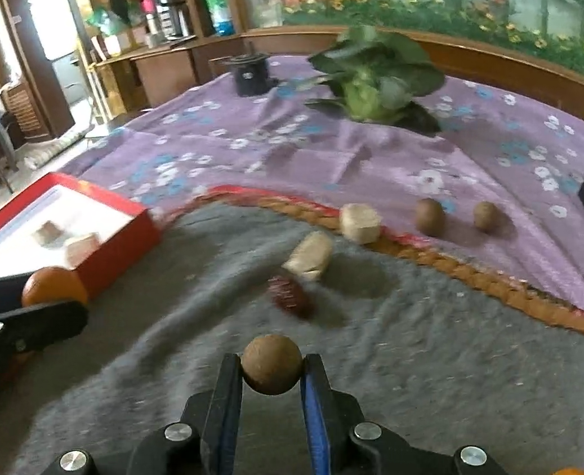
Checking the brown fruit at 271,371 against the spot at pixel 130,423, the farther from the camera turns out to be the spot at pixel 130,423.
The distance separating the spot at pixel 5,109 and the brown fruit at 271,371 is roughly 508.1 cm.
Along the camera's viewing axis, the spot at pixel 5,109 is 314.4 cm out.
